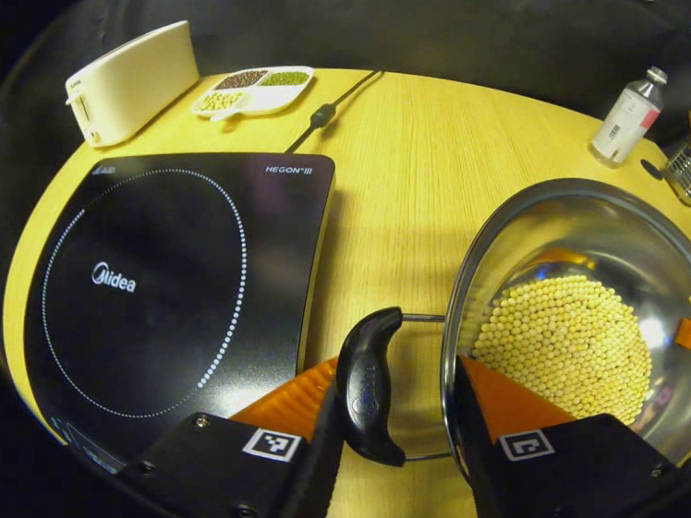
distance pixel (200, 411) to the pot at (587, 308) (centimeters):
25.9
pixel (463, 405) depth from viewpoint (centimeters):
9.7
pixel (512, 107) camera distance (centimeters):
31.4
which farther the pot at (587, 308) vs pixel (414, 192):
pixel (414, 192)
